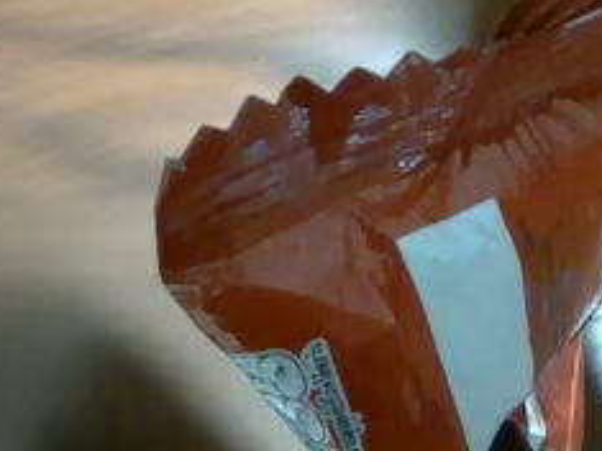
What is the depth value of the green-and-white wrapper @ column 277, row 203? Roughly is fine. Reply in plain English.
I'd need a view that shows the green-and-white wrapper, and this one doesn't.

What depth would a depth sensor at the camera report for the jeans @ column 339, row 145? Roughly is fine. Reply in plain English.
No jeans in view, so I can't say.

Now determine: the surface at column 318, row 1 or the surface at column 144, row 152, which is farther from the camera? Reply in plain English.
The surface at column 144, row 152 is the more distant one.

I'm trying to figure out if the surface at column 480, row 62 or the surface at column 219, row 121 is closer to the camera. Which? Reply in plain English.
The surface at column 480, row 62, it seems.

